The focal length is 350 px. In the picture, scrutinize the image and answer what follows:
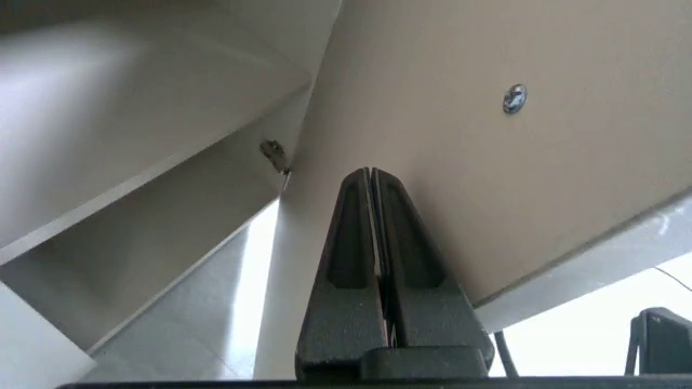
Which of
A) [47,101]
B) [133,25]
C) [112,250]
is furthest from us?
[112,250]

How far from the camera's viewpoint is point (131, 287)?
511 millimetres

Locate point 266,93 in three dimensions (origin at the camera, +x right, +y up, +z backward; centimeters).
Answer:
(-9.8, 12.8, -43.1)

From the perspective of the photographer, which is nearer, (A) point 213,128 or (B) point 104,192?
(B) point 104,192

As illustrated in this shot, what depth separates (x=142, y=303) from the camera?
50.6cm

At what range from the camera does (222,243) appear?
1.983 feet

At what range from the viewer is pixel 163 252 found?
1.821ft

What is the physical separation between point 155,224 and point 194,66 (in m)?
0.285

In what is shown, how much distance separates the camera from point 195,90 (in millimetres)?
396

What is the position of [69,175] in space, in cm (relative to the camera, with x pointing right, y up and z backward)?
(-23.5, 1.9, -29.5)

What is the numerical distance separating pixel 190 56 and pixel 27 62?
0.514 feet

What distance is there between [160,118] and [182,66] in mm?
90

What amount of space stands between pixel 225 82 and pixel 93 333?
1.239ft

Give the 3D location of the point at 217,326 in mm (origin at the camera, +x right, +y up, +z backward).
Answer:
(-235, -236, -640)

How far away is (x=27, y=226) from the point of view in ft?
0.849

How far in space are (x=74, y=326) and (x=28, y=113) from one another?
0.295 m

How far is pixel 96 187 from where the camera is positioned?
0.963 feet

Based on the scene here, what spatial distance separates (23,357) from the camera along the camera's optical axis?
32.7cm

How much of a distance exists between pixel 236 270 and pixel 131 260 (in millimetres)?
209

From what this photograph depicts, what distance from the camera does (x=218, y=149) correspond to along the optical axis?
0.688 m

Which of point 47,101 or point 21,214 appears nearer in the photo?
point 21,214

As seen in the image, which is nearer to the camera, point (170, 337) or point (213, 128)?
point (213, 128)

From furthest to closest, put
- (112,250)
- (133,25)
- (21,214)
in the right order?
(112,250), (133,25), (21,214)
